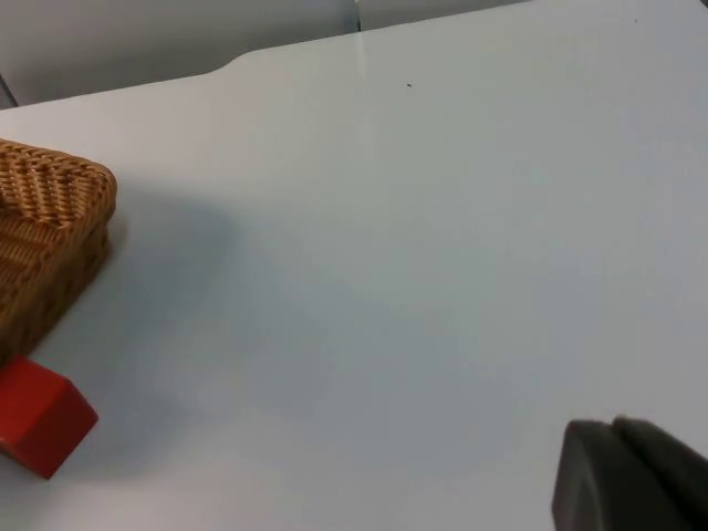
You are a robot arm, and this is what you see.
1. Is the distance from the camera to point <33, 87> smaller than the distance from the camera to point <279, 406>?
no
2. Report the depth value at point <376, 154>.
about 600 mm
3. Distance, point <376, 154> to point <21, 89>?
about 451 mm
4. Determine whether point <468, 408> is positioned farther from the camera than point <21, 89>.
no
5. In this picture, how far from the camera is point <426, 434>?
about 410 mm
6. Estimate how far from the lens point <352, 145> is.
about 613 mm
